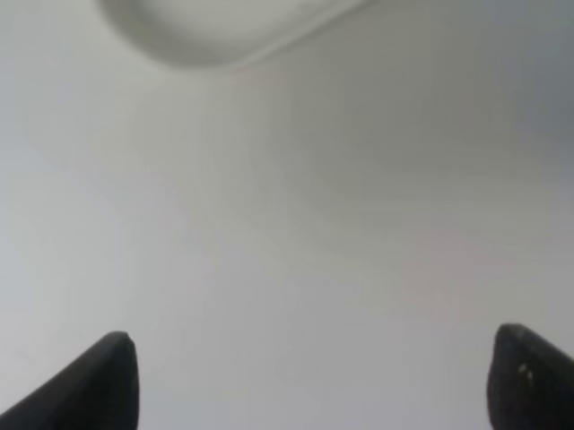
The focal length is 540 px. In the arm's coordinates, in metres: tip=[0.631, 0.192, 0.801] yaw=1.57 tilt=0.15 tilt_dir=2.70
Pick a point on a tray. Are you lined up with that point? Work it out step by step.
Tray: at (186, 33)
Going straight down, the gripper lands at: (288, 257)
Gap right in the image ≈ -0.030 m
Gap up in the image ≈ 0.072 m
Image right, in the arm's axes = (cos(yaw), sin(yaw)) = (cos(1.57), sin(1.57)) = (0.001, 1.000)
Image up, in the arm's axes = (-sin(yaw), cos(yaw)) = (-1.000, 0.001)
Move = gap right * image right + gap up * image up = -0.030 * (0.001, 1.000) + 0.072 * (-1.000, 0.001) = (-0.072, -0.030) m
Goal = tip + move = (0.631, 0.192) + (-0.072, -0.030) = (0.559, 0.162) m
Distance to move = sqrt((-0.072)^2 + (-0.030)^2) = 0.078 m
Lined up (within 0.02 m)? 0.078 >= 0.02, so no
